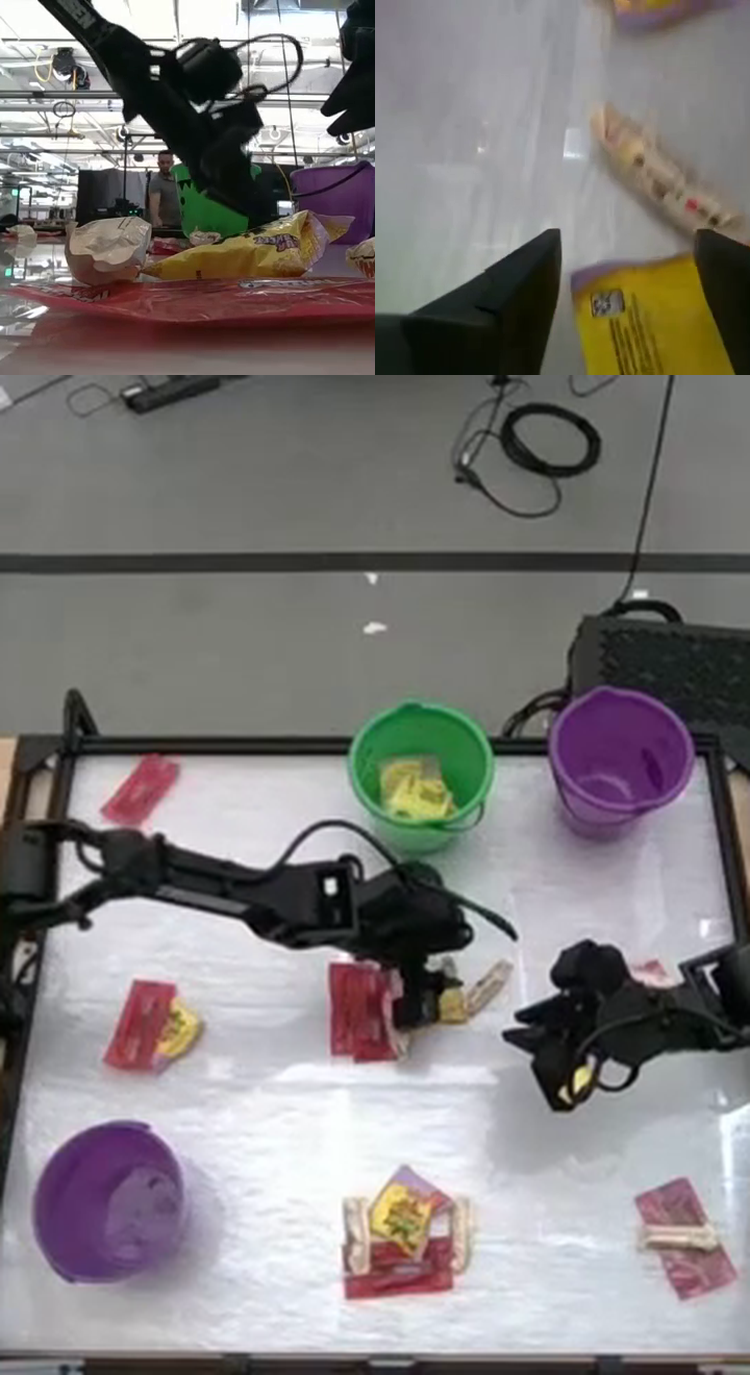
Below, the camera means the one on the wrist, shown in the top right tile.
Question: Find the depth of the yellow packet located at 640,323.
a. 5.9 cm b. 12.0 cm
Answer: b

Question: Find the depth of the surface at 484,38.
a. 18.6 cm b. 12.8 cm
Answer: a

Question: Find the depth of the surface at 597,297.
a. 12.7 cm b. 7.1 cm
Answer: a

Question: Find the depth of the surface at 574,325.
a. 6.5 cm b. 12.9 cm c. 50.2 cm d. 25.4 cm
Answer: b

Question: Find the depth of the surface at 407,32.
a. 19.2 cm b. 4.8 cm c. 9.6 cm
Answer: a

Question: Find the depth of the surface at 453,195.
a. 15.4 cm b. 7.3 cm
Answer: a

